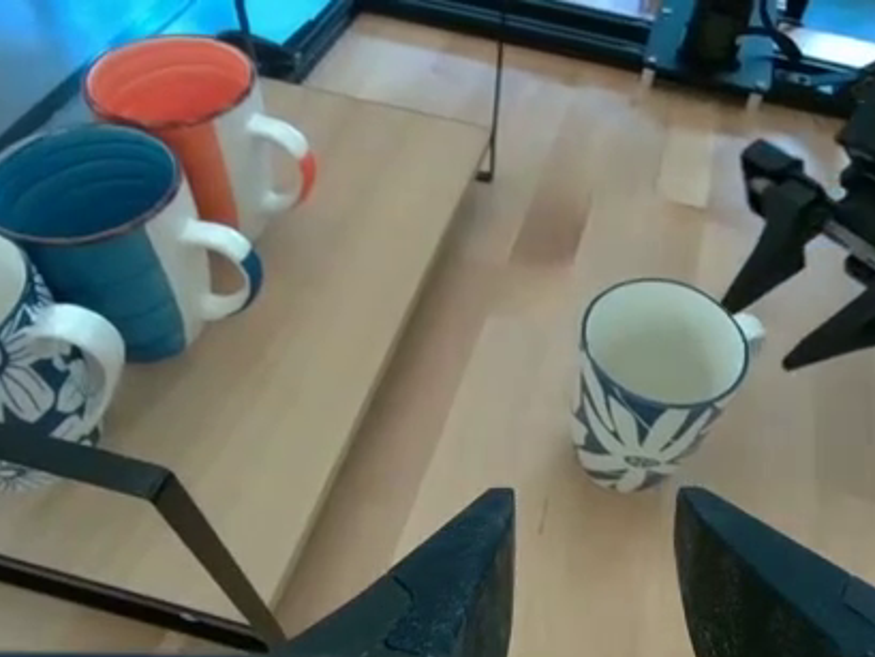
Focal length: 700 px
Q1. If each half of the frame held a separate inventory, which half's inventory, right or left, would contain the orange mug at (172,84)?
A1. Left

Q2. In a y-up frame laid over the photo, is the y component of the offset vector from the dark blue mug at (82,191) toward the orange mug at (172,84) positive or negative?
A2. Positive

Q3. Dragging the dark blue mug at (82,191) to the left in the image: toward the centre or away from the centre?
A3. Away from the centre

